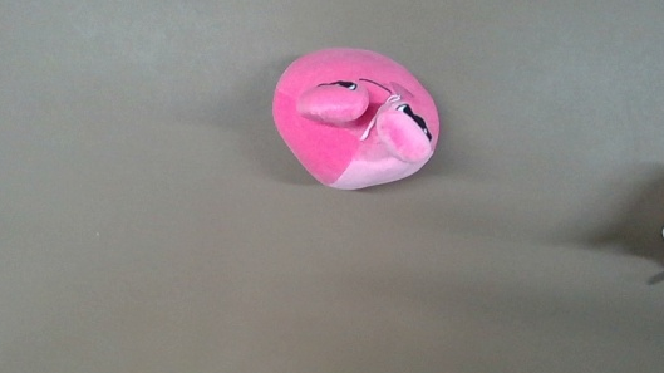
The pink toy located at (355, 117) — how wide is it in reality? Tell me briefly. About 16.0 cm.
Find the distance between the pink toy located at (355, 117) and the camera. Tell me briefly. Roughly 40.7 cm.
